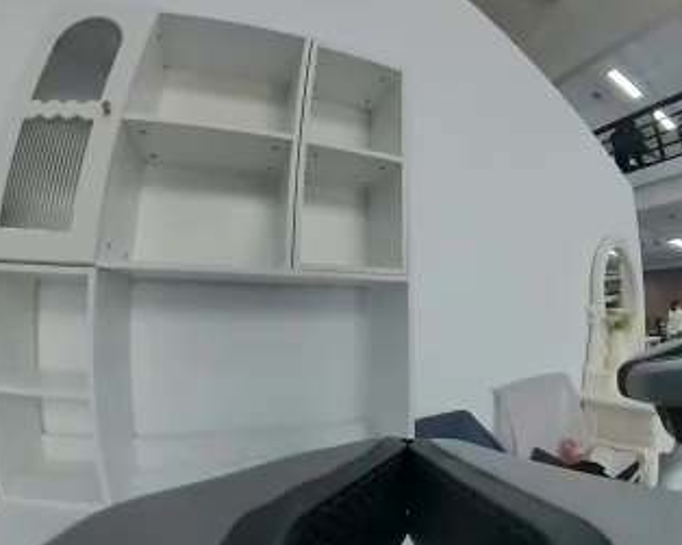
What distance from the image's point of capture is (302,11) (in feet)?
3.52

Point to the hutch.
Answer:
(222, 285)

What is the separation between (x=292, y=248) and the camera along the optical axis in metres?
0.75

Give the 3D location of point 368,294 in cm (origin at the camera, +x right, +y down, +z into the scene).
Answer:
(8.7, 7.1, 106.0)

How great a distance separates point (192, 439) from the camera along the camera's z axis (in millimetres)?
848

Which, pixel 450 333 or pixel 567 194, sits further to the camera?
pixel 567 194

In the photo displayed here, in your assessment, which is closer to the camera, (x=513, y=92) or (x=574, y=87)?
(x=513, y=92)

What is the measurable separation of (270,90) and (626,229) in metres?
2.26

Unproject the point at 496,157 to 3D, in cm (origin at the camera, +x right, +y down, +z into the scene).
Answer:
(67.7, -52.2, 129.8)

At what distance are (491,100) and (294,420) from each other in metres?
1.58

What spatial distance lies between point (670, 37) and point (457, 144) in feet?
16.01

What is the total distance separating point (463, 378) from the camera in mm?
1136

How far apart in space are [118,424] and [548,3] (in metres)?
6.58

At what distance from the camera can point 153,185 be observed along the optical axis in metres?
0.90

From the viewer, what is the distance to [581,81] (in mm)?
3909

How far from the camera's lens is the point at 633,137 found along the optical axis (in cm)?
320.9

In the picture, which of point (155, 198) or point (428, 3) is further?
point (428, 3)

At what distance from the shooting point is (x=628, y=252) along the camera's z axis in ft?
5.11
